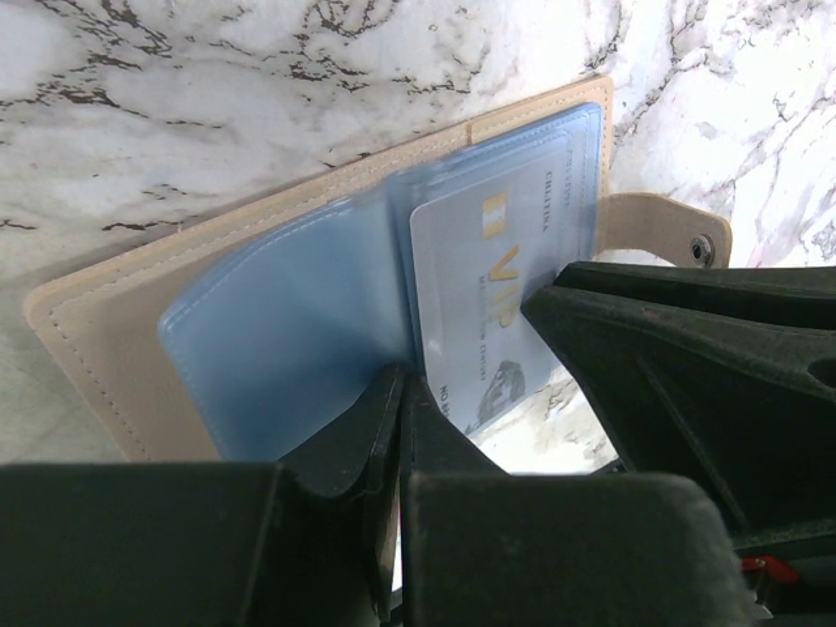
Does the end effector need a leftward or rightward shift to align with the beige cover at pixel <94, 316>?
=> left
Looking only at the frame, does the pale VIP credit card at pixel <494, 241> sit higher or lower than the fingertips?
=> Higher
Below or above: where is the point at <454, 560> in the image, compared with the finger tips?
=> Below
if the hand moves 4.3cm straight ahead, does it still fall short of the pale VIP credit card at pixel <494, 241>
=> No
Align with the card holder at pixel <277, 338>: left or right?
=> left
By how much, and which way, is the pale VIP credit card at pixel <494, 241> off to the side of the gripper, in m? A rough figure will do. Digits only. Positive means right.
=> 0.03
